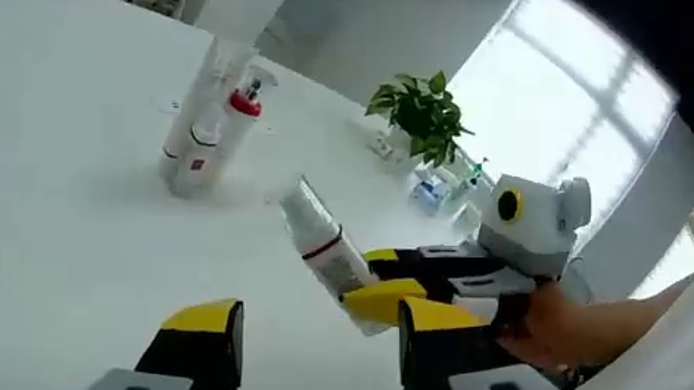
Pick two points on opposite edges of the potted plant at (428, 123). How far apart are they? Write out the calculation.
Physical size ≈ 34.0 cm
Endpoints: (398, 86), (455, 156)
Apparent size = √((455 − 398)² + (156 − 86)²) = 90 px
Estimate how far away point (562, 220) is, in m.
0.165
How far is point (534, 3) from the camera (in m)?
1.956
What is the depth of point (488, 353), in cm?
6.3
